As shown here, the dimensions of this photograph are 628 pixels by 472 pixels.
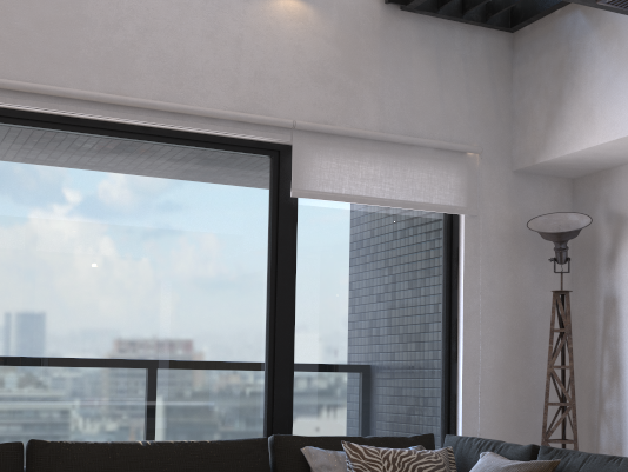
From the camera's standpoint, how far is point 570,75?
5069 millimetres

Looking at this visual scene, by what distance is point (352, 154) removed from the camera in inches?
202

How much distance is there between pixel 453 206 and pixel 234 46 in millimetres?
1339

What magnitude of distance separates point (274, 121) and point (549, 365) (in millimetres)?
1822

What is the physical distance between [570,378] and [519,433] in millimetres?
437

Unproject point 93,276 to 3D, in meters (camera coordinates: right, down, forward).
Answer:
(-0.96, 0.18, 4.67)

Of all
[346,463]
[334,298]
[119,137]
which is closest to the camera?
[346,463]

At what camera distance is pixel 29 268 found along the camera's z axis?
4.57 meters

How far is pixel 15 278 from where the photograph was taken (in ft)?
14.9

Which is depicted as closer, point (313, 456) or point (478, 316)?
point (313, 456)

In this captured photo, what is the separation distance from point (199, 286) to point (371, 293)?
87 cm

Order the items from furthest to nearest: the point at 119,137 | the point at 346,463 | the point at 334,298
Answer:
the point at 334,298 → the point at 119,137 → the point at 346,463

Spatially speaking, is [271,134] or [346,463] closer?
[346,463]

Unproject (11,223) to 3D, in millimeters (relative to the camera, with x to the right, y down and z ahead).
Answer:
(-1270, -49, 4560)

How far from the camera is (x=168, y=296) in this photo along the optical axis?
4780 mm

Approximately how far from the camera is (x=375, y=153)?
517cm

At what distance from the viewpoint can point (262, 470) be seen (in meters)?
4.24

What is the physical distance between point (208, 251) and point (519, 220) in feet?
5.52

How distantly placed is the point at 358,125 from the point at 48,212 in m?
1.52

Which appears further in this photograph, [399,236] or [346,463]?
[399,236]

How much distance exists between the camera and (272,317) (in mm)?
4938

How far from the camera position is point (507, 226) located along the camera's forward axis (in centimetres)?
544

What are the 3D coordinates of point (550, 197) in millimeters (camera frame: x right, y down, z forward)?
(1279, -212, 5570)
